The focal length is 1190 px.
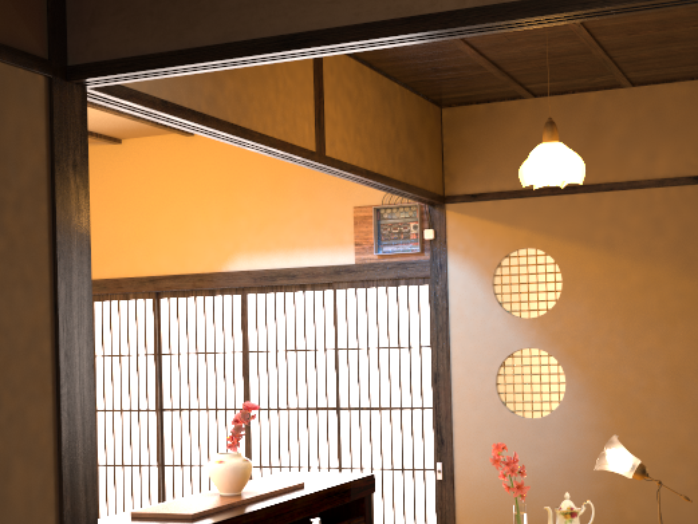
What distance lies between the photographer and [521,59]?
6229mm

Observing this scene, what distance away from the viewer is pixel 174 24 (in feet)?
11.8

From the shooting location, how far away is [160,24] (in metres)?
3.62

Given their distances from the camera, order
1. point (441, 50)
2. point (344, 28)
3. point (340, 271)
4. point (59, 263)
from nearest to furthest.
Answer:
1. point (344, 28)
2. point (59, 263)
3. point (441, 50)
4. point (340, 271)

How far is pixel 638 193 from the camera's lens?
689cm

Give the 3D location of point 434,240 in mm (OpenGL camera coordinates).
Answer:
(527, 129, -7328)

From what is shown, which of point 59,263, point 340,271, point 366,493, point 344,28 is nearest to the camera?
point 344,28

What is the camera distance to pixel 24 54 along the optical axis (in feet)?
11.6

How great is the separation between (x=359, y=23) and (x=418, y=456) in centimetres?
618

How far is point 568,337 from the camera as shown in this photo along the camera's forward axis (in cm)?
699

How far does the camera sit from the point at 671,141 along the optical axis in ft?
22.4

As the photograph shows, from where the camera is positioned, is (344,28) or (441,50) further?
(441,50)

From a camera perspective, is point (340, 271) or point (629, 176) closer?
point (629, 176)

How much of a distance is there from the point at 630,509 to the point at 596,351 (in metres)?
0.93

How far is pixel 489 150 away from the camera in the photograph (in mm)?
7236

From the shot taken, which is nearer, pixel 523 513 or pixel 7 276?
pixel 7 276

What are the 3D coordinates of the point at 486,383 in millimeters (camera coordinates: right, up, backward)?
(833, -738, -7160)

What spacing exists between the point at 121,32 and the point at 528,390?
6373 mm

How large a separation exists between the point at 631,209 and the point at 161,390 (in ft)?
11.0

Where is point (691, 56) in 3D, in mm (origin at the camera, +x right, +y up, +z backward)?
(1791, 1068, -6297)

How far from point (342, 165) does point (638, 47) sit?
1.63 m

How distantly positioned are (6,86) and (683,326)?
14.6 feet

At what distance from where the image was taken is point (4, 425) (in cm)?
336
